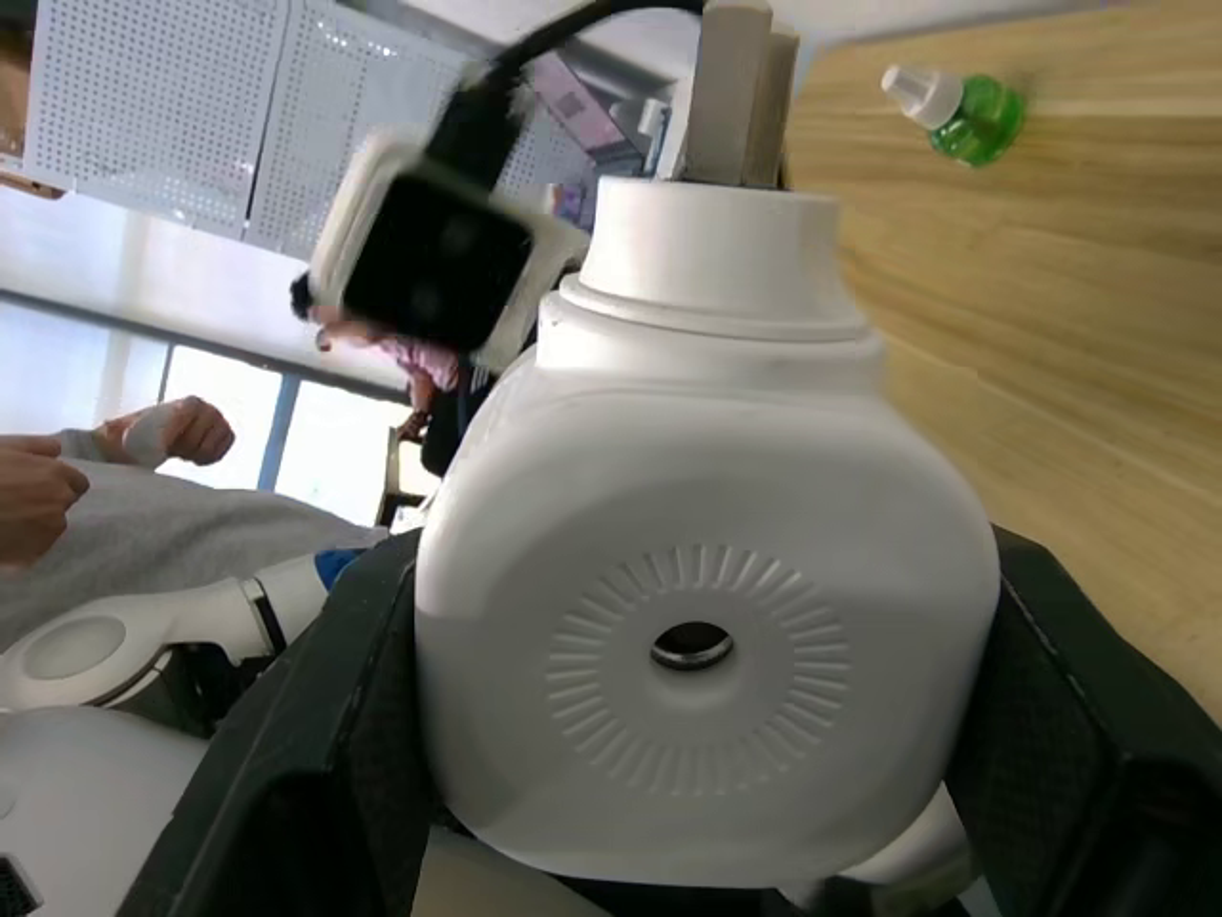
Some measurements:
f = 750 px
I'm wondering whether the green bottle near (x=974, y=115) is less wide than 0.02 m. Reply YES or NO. NO.
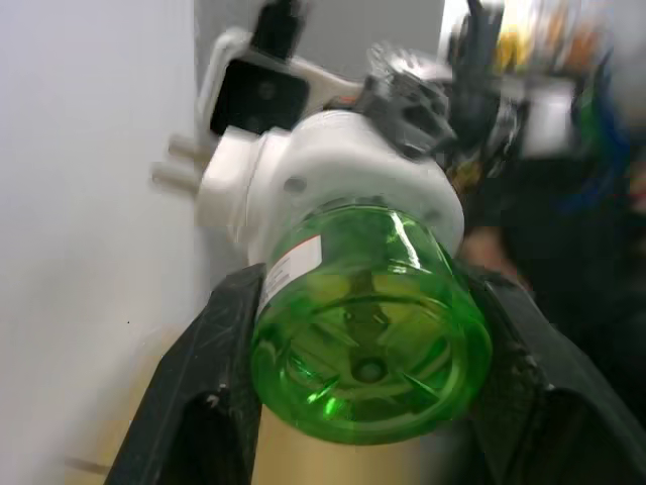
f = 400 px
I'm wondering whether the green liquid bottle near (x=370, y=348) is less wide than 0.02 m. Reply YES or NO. NO.
